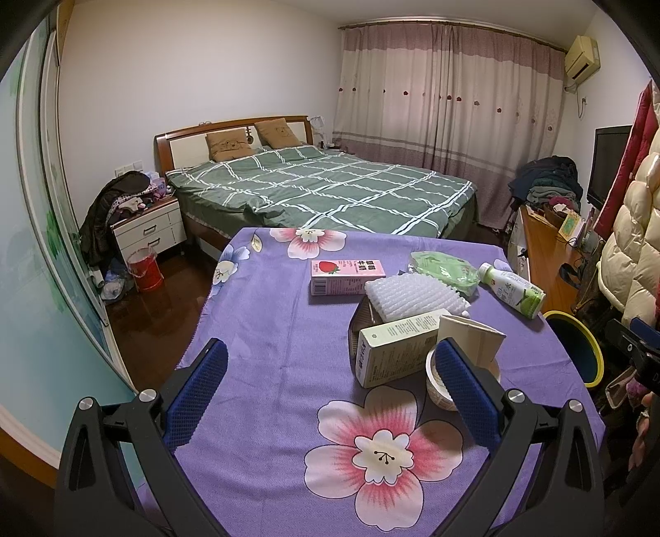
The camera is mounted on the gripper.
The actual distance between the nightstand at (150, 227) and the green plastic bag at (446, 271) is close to 1928mm.
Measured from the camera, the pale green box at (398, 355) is 261mm away.
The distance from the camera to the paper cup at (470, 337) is 218mm.
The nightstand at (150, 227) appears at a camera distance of 1543mm.
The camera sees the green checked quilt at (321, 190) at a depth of 1483mm.
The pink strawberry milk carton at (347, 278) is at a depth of 402mm.
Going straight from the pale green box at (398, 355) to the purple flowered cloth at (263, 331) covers 191mm.
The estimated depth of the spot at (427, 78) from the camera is 2217mm.
